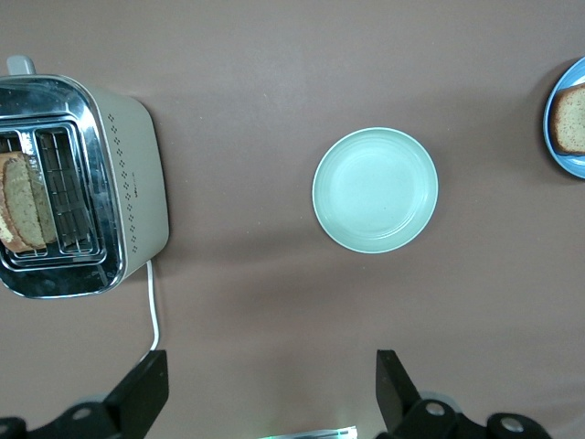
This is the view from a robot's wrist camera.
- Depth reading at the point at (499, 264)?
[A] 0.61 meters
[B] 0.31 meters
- [A] 0.61 meters
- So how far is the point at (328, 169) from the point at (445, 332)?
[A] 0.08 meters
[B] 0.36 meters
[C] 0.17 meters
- [B] 0.36 meters
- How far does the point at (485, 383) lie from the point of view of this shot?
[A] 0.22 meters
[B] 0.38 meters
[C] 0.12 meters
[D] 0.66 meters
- [D] 0.66 meters
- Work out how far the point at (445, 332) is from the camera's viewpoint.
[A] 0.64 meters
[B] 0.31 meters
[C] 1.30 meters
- [A] 0.64 meters
